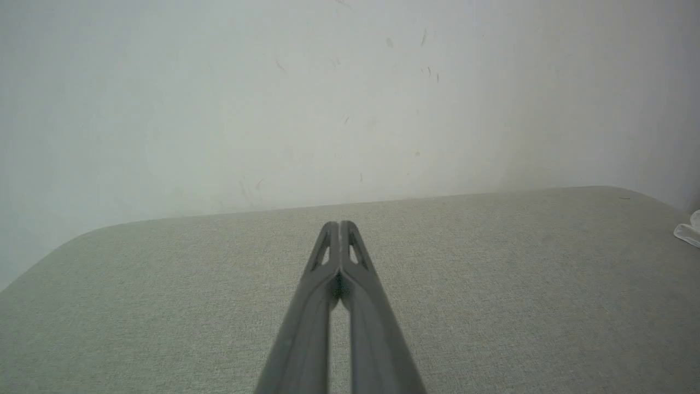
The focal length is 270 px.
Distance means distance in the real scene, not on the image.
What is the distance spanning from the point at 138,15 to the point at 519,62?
0.683m

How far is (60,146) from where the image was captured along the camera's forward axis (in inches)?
20.03

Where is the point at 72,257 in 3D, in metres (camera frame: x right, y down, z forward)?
(-0.393, 0.098, 0.367)

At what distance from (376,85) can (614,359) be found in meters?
0.481

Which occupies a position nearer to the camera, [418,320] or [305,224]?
[418,320]

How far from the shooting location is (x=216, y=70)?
18.62 inches

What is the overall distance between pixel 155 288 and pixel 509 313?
36.6cm

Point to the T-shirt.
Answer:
(690, 232)

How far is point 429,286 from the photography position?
0.273m

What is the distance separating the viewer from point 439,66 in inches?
19.82

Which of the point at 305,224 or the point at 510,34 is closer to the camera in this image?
the point at 305,224

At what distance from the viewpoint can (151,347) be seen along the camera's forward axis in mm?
232

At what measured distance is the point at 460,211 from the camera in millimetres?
413

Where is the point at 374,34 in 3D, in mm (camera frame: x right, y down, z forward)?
(48, -271, 468)

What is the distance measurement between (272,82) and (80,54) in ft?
1.079

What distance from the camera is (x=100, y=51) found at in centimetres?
44.0

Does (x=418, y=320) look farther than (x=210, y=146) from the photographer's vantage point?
No

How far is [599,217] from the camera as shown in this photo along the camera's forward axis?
38.6 centimetres
